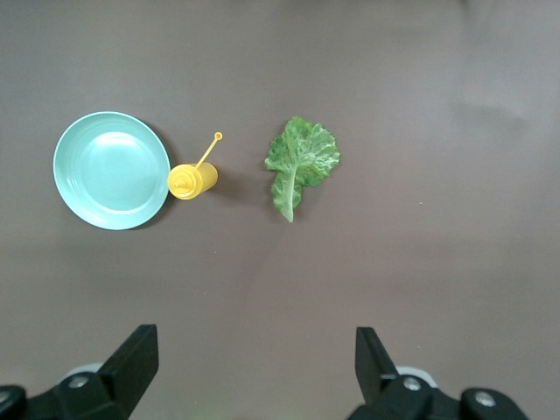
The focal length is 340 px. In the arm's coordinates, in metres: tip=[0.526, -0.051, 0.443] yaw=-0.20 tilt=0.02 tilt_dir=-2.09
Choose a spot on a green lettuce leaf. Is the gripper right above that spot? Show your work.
Green lettuce leaf: pixel (304, 155)
Where the gripper would land: (275, 211)
Error right in the picture ≈ 0.051 m
Error up in the picture ≈ 0.098 m
Picture right, in the arm's axes = (cos(yaw), sin(yaw)) = (cos(-0.20), sin(-0.20)) = (0.980, -0.199)
Picture up, in the arm's axes = (-sin(yaw), cos(yaw)) = (0.199, 0.980)
Move = error right * picture right + error up * picture up = 0.051 * (0.980, -0.199) + 0.098 * (0.199, 0.980) = (0.069, 0.086) m
Goal = tip + move = (0.526, -0.051) + (0.069, 0.086) = (0.595, 0.035) m
Length of the move = sqrt(0.069^2 + 0.086^2) = 0.110 m
Lined up (within 0.02 m)? 0.110 >= 0.02, so no
